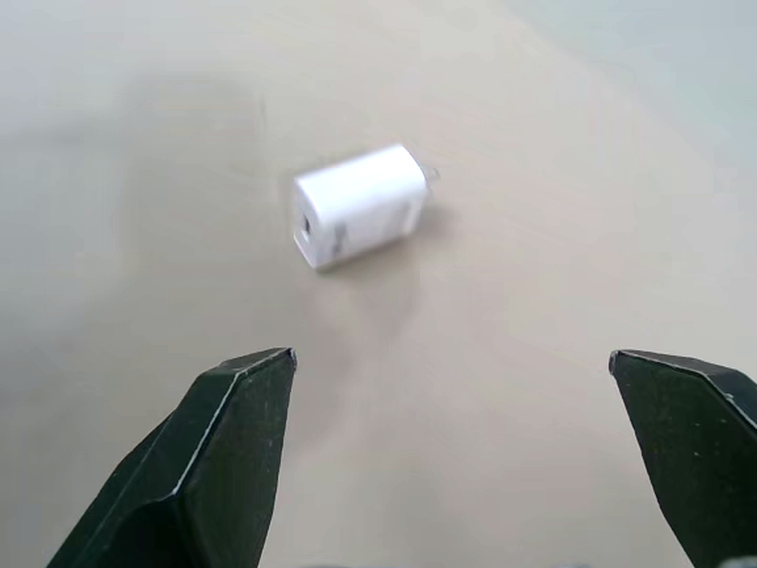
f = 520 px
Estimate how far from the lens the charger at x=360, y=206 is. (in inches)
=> ~7.7 inches.
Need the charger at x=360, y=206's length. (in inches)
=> ~2.2 inches.
